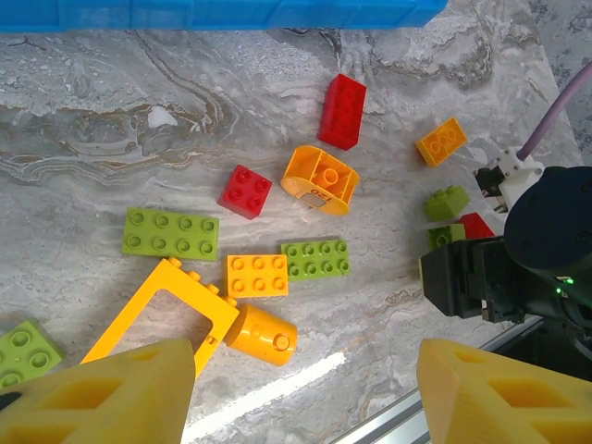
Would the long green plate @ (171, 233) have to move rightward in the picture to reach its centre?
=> Yes
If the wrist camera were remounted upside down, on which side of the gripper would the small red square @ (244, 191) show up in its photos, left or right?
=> Right
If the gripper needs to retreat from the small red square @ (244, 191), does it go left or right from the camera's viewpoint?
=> Right
